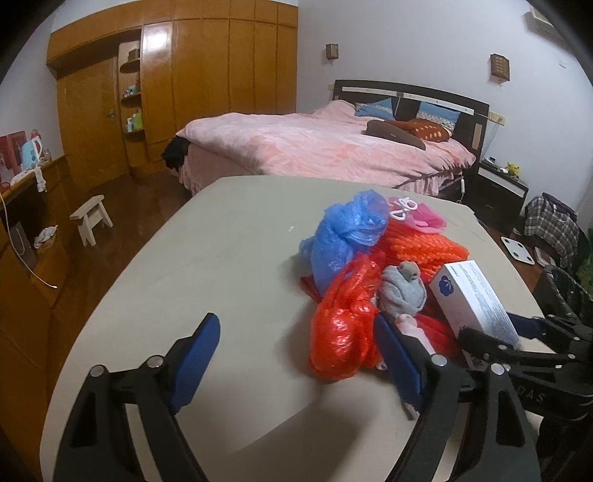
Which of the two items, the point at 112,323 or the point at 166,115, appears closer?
the point at 112,323

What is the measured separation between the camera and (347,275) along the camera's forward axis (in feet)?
0.498

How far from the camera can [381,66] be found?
5.860 ft

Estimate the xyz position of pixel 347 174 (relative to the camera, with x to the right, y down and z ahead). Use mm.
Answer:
(147, -227, 620)

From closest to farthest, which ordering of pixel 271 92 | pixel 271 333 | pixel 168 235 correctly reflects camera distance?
pixel 271 333 < pixel 168 235 < pixel 271 92

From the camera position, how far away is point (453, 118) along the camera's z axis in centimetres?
140.9

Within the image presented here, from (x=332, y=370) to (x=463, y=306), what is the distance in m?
0.118

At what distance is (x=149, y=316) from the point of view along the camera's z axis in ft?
0.591

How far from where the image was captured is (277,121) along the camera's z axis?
128.4 centimetres

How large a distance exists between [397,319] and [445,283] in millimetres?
60

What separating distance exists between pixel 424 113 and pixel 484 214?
106.7cm

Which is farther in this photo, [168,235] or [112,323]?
[168,235]

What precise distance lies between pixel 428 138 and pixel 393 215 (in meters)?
1.609

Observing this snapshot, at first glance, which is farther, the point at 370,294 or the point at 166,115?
the point at 166,115

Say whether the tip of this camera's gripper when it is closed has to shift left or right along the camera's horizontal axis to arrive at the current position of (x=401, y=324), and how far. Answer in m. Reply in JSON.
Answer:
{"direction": "right", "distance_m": 0.071}

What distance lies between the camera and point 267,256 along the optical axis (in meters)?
0.255

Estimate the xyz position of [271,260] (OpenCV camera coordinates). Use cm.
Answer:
(-2.8, 0.9, 24.9)

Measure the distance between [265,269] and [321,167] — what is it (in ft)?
1.464

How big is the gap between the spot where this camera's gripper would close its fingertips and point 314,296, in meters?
0.078

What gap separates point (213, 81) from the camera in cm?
214.8

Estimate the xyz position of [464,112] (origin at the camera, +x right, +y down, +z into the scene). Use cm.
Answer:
(152.9, -127.8, 134.5)

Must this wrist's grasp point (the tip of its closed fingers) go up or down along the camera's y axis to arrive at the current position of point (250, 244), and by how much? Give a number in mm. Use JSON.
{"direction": "up", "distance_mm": 45}

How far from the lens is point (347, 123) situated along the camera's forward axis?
144.1 cm

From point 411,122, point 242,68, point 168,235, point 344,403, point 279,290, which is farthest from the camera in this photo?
point 242,68

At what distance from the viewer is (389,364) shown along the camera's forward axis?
0.088 metres

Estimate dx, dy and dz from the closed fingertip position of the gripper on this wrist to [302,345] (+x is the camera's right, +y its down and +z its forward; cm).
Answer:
(0.5, 3.8, 3.8)

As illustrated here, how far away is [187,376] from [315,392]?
0.323 ft
